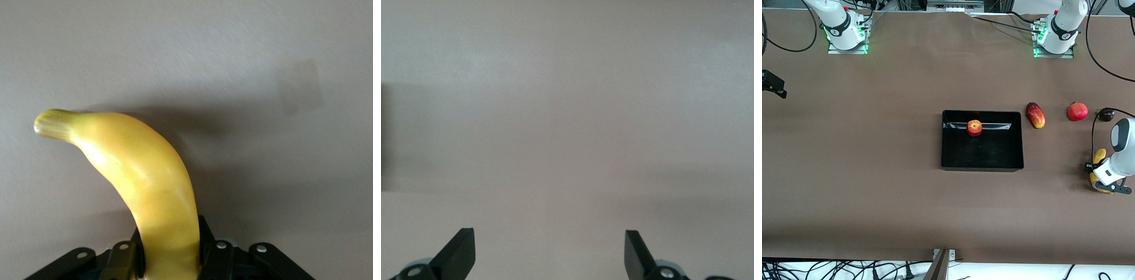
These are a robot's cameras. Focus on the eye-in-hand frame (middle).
Q: Estimate, in the real 3D scene, the distance from pixel x=657, y=165 to pixel x=724, y=126. Roughly is fine. Tell me briefly.
A: Straight-line distance, pixel x=657, y=165 to pixel x=724, y=126: 17 centimetres.
Q: Pixel x=424, y=82 and pixel x=537, y=134: distance? Roughly is fine. Use a full sentence.
A: The 3D distance between pixel x=424, y=82 and pixel x=537, y=134 comes to 27 centimetres.
Q: Check whether the distance from the camera to pixel x=424, y=82 exceeds 90 centimetres. Write 1 for yes and 0 for no.
A: 0
Q: Please report the distance between the lens and pixel x=522, y=211. Roughly is fine. Use a full sentence.
A: The z-distance from the camera to pixel x=522, y=211 is 60 centimetres.
Q: what is distance of pixel x=724, y=126 to the camera
Roughly is fine. Use a full sentence.
A: Pixel x=724, y=126 sits 55 centimetres from the camera.
Q: What distance is pixel x=397, y=246 from the camera at? Roughly is fine. Use a full sentence.
A: From the viewpoint of this photo, pixel x=397, y=246 is 63 centimetres away.
